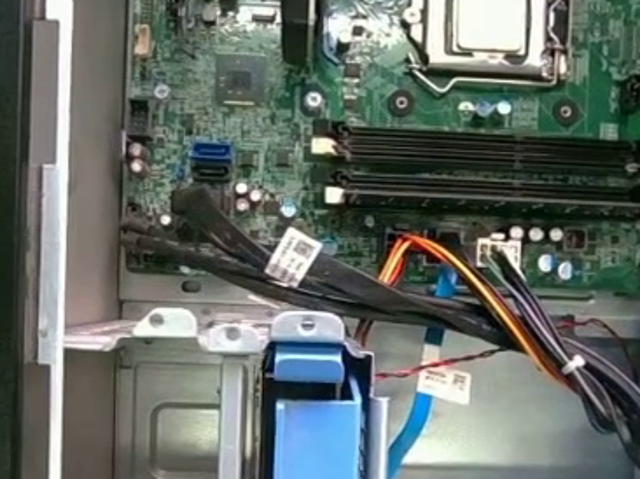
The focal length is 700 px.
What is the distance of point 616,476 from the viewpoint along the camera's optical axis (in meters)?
0.33

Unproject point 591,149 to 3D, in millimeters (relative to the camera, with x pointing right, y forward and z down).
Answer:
(120, 312, -39)

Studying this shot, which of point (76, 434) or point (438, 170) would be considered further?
point (438, 170)

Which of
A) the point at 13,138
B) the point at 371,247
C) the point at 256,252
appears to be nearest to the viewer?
the point at 13,138

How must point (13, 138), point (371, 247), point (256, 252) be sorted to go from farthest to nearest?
point (371, 247)
point (256, 252)
point (13, 138)

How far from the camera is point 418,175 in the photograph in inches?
11.93

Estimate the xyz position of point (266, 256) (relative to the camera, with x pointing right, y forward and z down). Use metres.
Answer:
(-0.018, 0.240, 0.006)

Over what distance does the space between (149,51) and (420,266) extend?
5.87 inches

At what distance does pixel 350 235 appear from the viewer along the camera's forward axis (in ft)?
1.01

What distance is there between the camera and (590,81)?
32.0 cm

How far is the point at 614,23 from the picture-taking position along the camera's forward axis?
323mm

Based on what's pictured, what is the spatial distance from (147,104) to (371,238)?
11.1cm

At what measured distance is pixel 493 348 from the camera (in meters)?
0.27

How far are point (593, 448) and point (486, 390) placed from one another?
0.198 ft

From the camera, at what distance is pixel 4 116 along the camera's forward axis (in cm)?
14.9

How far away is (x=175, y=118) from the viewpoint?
30.7cm

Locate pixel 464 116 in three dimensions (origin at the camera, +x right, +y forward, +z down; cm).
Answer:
(6.4, 31.5, -5.4)

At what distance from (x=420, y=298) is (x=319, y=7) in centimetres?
11.2

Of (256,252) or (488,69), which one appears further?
(488,69)

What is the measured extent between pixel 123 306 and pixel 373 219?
117 mm

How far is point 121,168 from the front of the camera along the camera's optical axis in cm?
30.3

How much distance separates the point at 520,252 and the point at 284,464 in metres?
0.16

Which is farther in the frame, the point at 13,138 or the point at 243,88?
the point at 243,88
